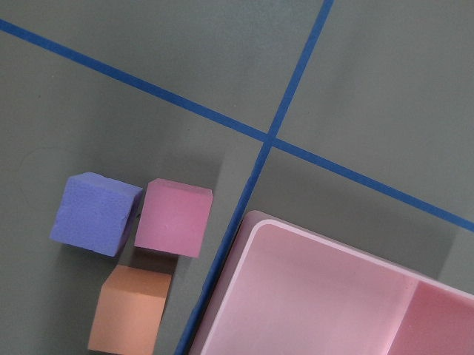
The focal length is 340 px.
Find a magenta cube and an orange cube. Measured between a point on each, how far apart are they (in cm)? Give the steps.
Magenta cube: at (176, 207), depth ≈ 31.1 cm
Orange cube: at (130, 305), depth ≈ 31.4 cm
Difference across the image ≈ 10.0 cm
Depth difference = 31.4 − 31.1 = 0.3 cm
Straight-line distance = √(difference across the image² + depth difference²) = √(10.0² + 0.3²) = 10.0 cm
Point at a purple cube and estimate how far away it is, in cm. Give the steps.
Location: (96, 214)
Opposite edges: (85, 248), (107, 178)
Size in pixels = √((107 − 85)² + (248 − 178)²) = 73 px
Actual size ≈ 7.0 cm
Distance from the camera = focal length × actual size ÷ size in pixels = 340 × 7.0 ÷ 73 = 32.6 cm
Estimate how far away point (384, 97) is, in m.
0.38
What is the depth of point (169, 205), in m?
0.31
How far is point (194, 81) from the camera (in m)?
0.36
